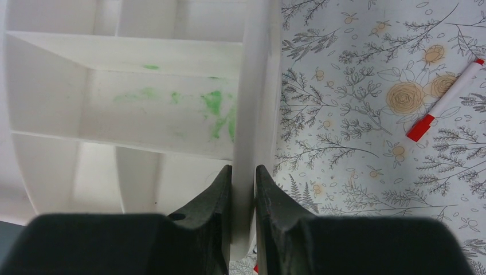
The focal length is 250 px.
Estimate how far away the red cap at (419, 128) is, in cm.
28.3
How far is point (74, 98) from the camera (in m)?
0.220
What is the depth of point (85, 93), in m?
0.224
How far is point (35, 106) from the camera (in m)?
0.204
